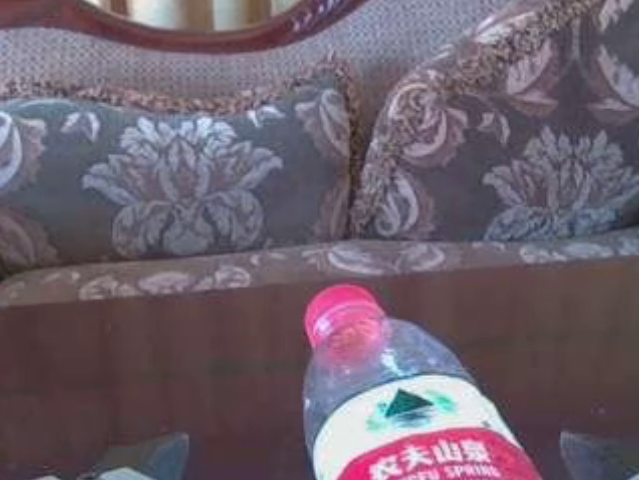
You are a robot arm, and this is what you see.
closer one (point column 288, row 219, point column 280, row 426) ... point column 280, row 426
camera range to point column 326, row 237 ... 137 cm
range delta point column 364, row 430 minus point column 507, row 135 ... -110 cm
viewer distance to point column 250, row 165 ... 132 cm
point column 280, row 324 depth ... 39 cm
